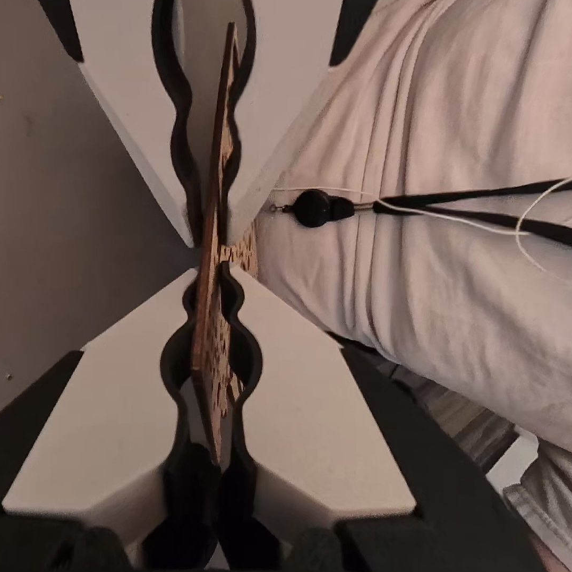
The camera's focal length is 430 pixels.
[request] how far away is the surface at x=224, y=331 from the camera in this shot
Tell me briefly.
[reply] Close to 5.8in.
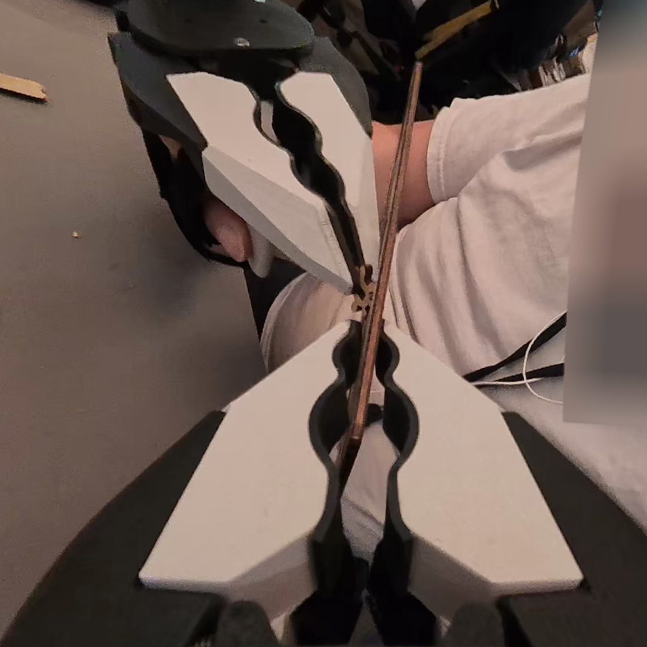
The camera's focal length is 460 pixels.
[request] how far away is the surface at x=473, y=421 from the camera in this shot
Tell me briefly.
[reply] Close to 3.5in.
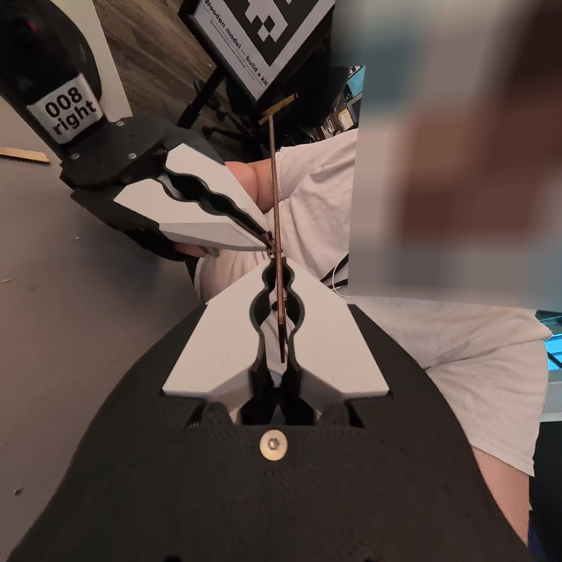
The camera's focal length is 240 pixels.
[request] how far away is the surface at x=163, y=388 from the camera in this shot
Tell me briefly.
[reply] Close to 2.6in.
